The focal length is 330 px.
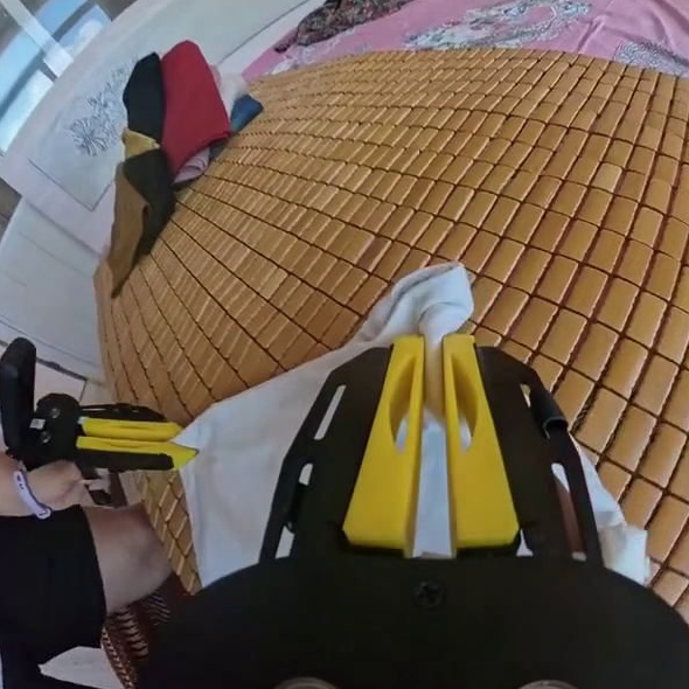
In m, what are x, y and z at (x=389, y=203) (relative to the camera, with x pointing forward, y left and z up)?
(0.288, -0.037, 0.131)

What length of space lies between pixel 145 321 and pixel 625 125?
2.125 ft

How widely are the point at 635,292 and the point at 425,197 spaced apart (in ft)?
0.63

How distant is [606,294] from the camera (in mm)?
159

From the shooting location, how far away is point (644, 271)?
0.15 metres

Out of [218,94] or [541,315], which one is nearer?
[541,315]

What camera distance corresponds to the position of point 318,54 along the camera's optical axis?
640 mm

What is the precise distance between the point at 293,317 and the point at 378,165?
0.601 feet

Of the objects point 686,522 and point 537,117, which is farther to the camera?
point 537,117

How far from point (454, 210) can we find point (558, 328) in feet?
0.44

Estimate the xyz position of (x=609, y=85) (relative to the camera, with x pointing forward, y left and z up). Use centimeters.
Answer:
(20.3, -26.1, 28.5)

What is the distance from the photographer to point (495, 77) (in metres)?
0.29

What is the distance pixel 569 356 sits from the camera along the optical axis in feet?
0.53

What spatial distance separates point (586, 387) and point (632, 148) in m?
0.22

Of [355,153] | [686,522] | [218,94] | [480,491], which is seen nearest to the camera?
[480,491]

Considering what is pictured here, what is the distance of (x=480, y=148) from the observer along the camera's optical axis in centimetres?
25.7

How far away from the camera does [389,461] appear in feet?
0.24

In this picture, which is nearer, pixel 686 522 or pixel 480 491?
pixel 480 491

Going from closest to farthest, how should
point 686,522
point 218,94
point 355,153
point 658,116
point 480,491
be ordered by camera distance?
point 480,491 < point 686,522 < point 658,116 < point 355,153 < point 218,94

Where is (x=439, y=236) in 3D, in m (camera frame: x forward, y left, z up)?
(0.244, -0.073, 0.086)

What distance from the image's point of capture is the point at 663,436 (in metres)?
0.12

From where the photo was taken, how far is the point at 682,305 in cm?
12.8

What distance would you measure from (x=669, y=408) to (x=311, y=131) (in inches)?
20.62
